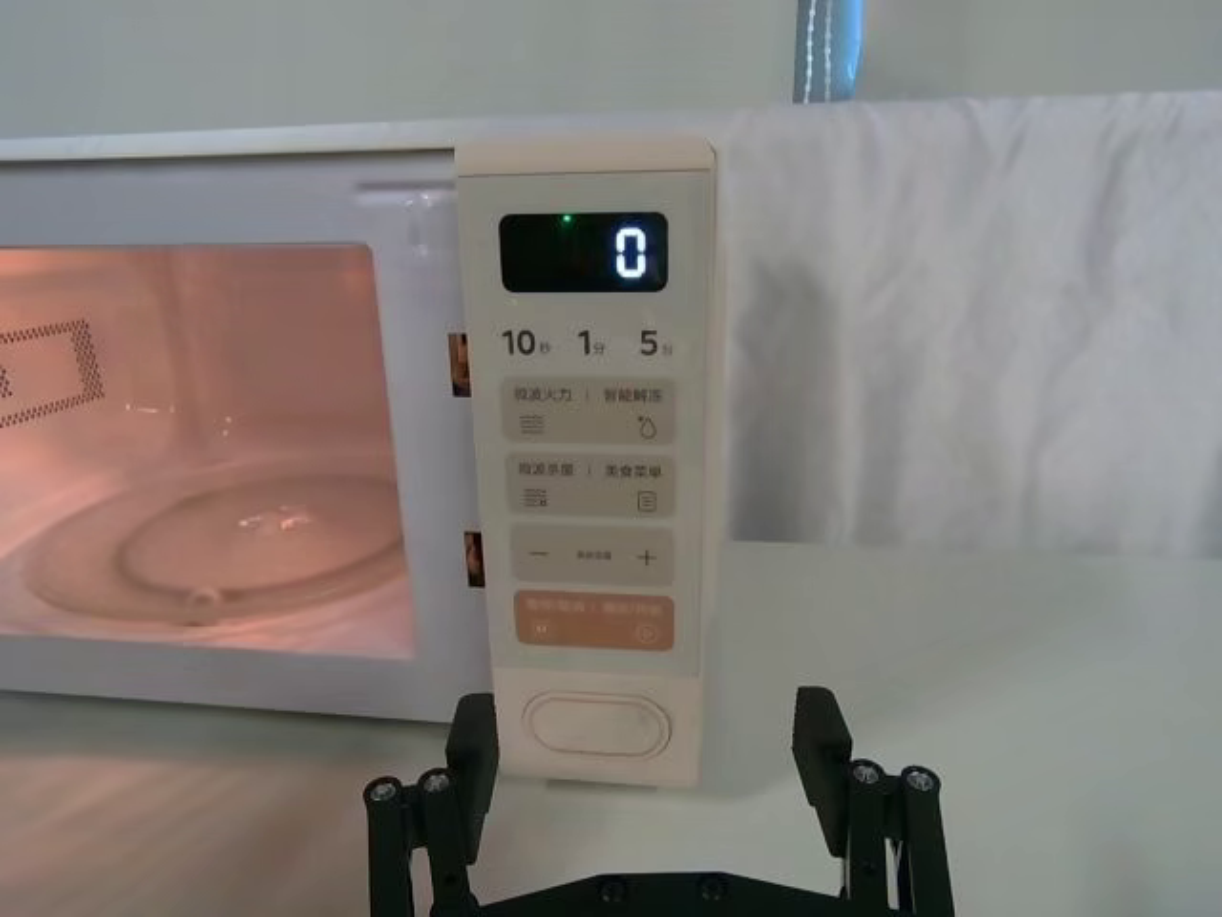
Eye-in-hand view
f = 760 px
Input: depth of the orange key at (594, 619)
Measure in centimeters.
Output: It's about 28.0cm away.
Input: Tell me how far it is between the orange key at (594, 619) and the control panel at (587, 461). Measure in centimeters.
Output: roughly 6.2cm
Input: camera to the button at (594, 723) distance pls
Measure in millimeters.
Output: Roughly 295mm from the viewpoint.
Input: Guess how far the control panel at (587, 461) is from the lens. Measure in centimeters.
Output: The camera is 26.0cm from the control panel at (587, 461).
